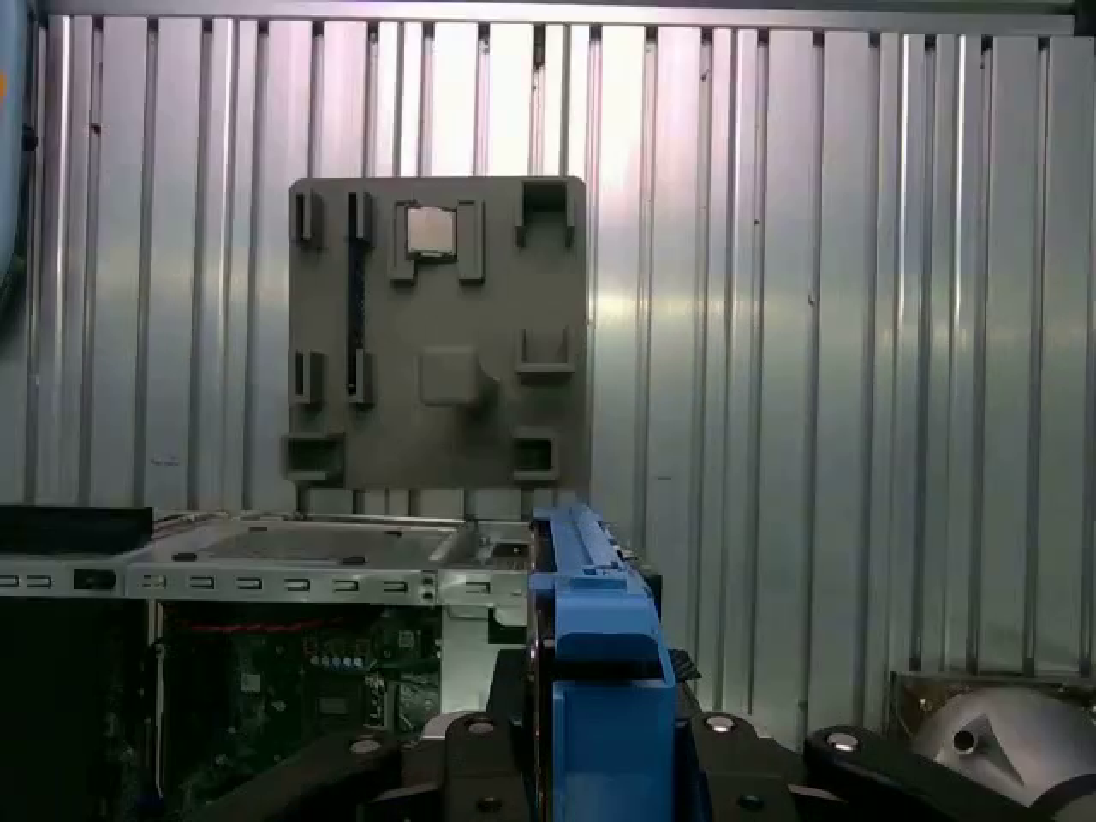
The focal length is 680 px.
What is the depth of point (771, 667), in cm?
48.1
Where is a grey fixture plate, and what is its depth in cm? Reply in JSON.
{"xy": [439, 327], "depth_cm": 47.3}
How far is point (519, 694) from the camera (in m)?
0.129
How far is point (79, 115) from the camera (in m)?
0.486
